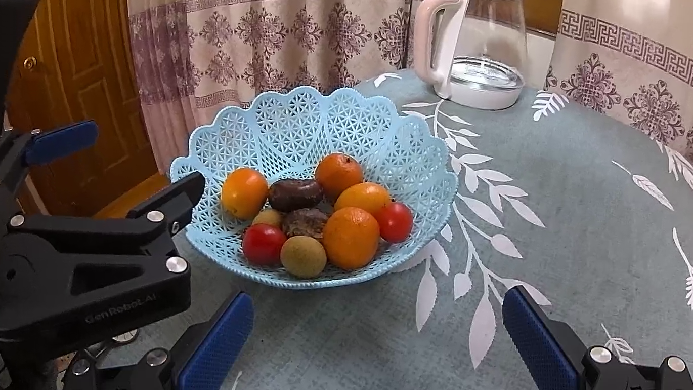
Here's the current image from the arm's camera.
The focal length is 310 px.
Would turning the camera left swing it away from or toward the kettle @ (x=469, y=30)?
away from
In a Cartesian frame with y pointing up over the image, would subtracting the y of the orange @ (x=351, y=234) from the y of the kettle @ (x=469, y=30) give a positive or negative number?
positive
With the least rotation, the arm should get the kettle @ (x=469, y=30) off the edge of the image. Should the camera yaw right or left?
left
Suppose you skip the kettle @ (x=469, y=30) except when it is nearer the camera than the orange @ (x=351, y=234). Do you skip the kettle @ (x=469, y=30)?
yes
